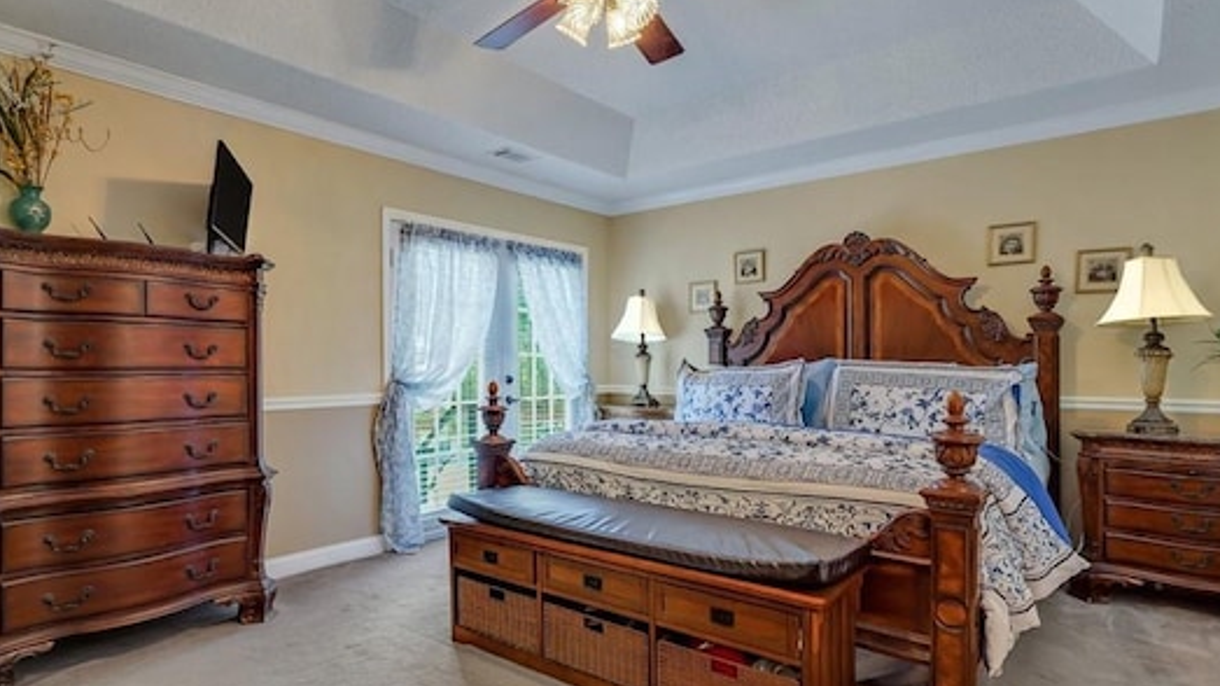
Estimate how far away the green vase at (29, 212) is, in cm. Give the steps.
Opposite edges: (29, 185), (29, 233)
Physical size: about 19.7 cm
Size in pixels = 233 - 185 = 48 px
Focal length: about 690 px
Depth = focal length * physical size / size in pixels = 690 * 19.7 / 48 = 283.2 cm
